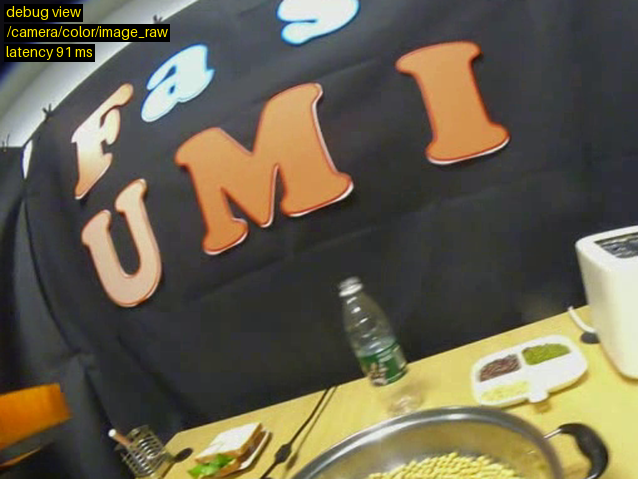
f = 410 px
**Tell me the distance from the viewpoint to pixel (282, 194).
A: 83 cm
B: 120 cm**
A

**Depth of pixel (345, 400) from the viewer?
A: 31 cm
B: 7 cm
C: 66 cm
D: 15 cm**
C

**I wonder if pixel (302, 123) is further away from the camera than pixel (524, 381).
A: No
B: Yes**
B

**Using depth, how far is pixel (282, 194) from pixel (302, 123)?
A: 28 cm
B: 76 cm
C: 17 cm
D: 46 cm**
C

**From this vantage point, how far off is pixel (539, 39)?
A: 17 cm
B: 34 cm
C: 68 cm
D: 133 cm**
C

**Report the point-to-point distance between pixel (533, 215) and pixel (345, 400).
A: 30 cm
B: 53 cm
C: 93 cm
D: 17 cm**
B

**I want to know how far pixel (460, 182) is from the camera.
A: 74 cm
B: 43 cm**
A

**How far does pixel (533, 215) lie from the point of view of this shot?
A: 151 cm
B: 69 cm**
B

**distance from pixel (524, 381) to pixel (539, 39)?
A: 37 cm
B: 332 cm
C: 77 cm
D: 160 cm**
C

